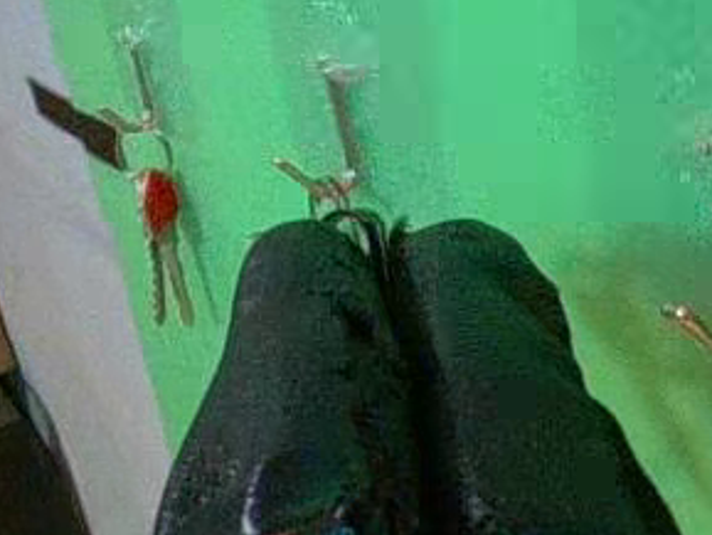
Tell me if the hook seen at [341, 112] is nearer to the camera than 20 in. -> yes
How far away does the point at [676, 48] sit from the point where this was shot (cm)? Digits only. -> 12.5
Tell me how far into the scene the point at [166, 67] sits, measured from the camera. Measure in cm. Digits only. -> 27.6
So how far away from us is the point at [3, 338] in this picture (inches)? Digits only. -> 29.5
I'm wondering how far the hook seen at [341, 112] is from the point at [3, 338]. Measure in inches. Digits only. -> 24.1
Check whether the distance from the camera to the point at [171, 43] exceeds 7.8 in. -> yes
